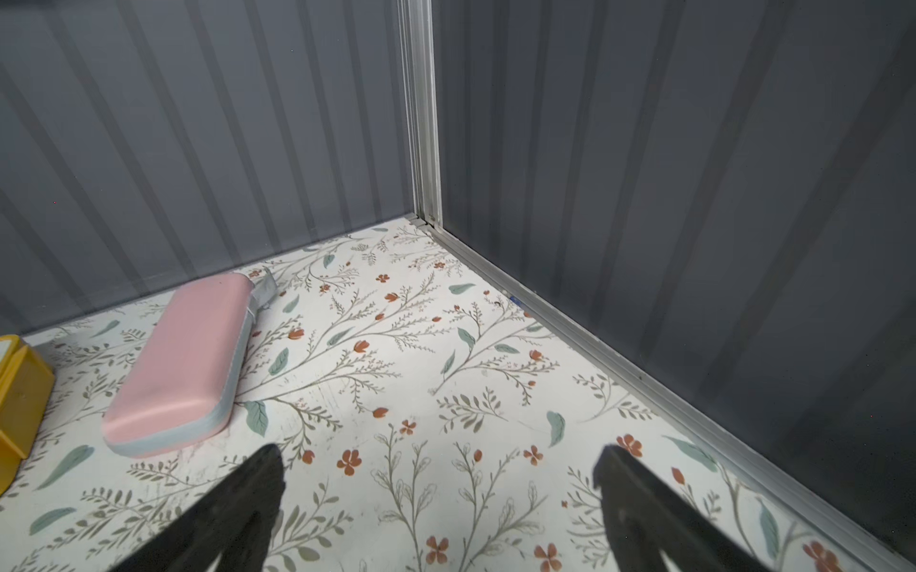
<question>Sideways distance, fingertips to the pale pink case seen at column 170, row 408 in inches? A rough figure will do.</question>
<answer>Looks like 8 in left.</answer>
<question>Along the gripper's axis, how far is the pale pink case ahead of the jaws in inches? A rough figure will do.</question>
<answer>Close to 4 in.</answer>
